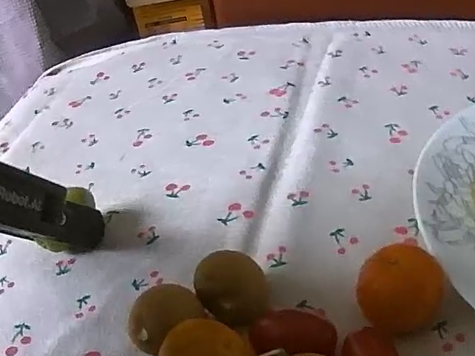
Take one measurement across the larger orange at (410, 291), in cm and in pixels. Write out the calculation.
Real size: about 3.1 cm
Endpoints: (358, 274), (441, 302)
Size in pixels = sqrt((441 - 358)^2 + (302 - 274)^2) = 88 px
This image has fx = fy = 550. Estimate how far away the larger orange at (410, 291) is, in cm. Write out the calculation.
Distance = focal length * real size / size in pixels = 550 * 3.1 / 88 = 19.4 cm
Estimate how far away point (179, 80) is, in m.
0.37
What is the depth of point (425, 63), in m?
0.34
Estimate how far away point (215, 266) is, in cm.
20.3
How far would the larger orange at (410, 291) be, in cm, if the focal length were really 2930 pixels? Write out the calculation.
Distance = focal length * real size / size in pixels = 2930 * 3.1 / 88 = 103.2 cm
